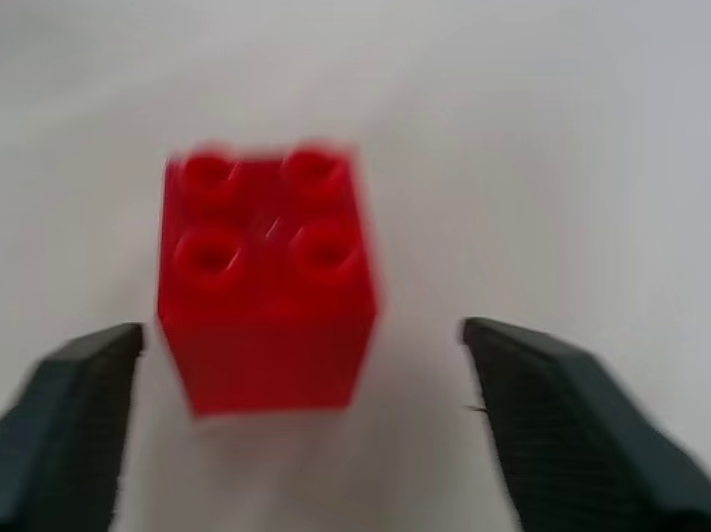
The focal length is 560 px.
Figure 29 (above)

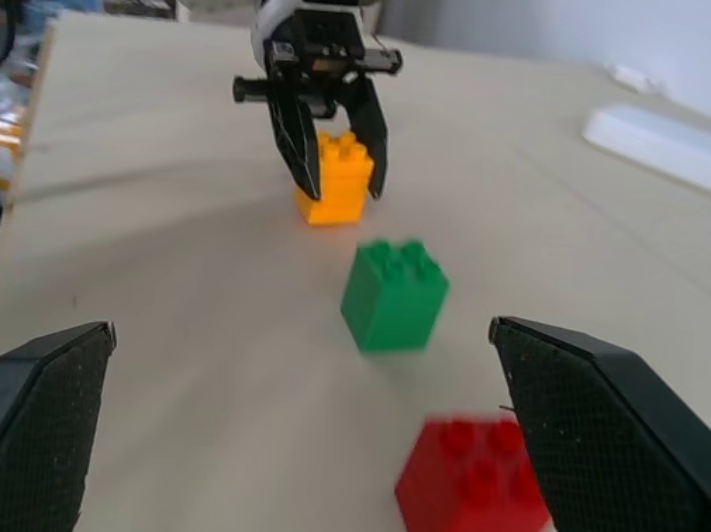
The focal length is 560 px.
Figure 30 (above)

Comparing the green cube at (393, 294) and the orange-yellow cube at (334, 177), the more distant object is the orange-yellow cube.
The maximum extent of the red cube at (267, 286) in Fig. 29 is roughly 2.0 inches.
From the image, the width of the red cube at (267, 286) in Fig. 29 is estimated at 1.4 inches.
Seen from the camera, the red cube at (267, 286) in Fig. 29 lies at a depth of 3.7 inches.
